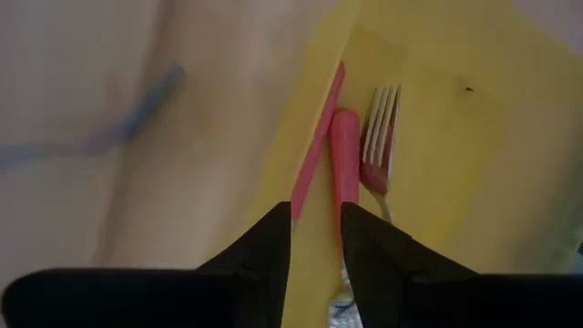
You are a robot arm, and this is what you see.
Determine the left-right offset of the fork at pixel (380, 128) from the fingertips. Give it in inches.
Right by 1.8 in.
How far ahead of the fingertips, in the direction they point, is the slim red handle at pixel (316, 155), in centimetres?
Roughly 7.9 cm.
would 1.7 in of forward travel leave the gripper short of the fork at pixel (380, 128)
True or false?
True.
